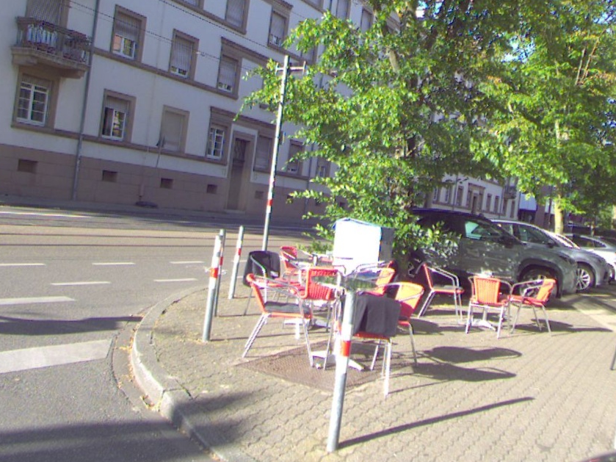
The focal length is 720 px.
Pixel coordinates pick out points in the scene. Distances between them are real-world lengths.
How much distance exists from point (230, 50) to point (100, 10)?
334 inches

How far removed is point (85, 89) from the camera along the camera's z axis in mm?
27226

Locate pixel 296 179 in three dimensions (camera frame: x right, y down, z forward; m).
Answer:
(-0.67, -2.88, 41.85)

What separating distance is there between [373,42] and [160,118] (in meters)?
21.6

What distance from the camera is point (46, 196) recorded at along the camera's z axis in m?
26.3

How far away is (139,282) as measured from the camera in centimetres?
1095

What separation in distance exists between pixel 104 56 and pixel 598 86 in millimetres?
18417

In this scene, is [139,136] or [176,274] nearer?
[176,274]

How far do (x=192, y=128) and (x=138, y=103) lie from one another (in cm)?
372

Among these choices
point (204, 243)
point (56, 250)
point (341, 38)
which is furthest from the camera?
point (204, 243)

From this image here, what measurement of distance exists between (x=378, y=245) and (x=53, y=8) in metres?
20.0

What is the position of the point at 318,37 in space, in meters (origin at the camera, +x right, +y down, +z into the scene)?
(0.17, -3.16, 12.18)

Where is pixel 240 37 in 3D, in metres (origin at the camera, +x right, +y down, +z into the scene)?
(-3.31, -9.13, 35.28)

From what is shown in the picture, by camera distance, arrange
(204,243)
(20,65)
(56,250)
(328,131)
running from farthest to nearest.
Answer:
(20,65)
(204,243)
(56,250)
(328,131)

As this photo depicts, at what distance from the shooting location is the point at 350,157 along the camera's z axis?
1077cm

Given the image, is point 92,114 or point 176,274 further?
point 92,114

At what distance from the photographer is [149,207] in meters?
30.5

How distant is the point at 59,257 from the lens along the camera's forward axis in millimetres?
12115

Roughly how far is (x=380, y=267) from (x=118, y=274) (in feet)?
13.6

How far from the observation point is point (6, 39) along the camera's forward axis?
2400 cm

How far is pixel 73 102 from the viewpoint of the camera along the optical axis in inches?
1055

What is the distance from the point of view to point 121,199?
2966 cm

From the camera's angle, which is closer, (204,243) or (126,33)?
(204,243)
